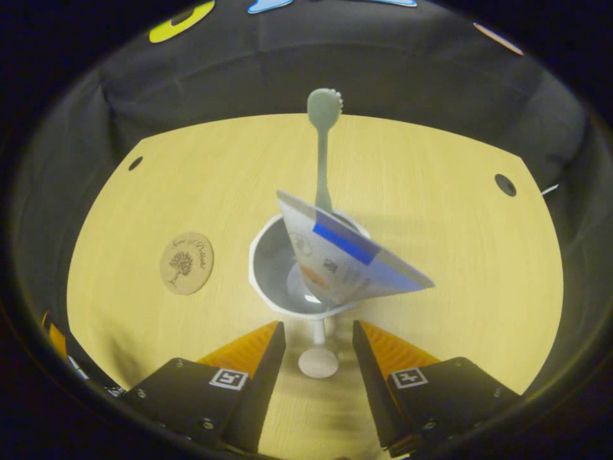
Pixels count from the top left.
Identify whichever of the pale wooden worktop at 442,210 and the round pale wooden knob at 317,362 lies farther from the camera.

pale wooden worktop

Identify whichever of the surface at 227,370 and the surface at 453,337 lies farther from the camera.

surface at 453,337

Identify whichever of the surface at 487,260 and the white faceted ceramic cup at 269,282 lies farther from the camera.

surface at 487,260

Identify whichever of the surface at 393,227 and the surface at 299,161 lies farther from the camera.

surface at 299,161

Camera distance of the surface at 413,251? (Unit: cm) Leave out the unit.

20.1

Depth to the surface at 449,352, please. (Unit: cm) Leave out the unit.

13.9

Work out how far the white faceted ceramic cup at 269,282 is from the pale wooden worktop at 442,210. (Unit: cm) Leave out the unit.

22.5

